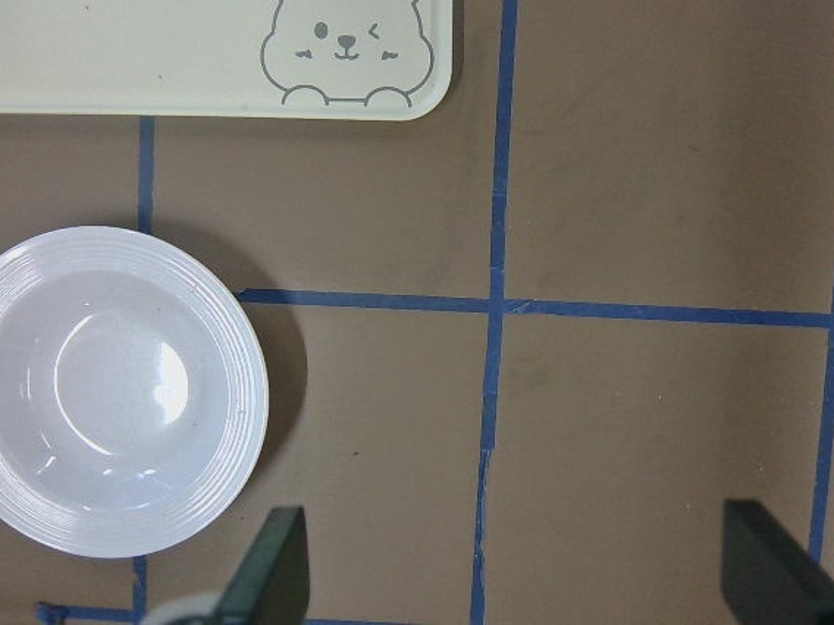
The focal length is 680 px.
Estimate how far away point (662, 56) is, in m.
0.462
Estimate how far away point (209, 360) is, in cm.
46.2
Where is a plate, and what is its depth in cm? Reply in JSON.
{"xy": [128, 376], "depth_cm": 47.6}
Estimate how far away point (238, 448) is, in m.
0.459
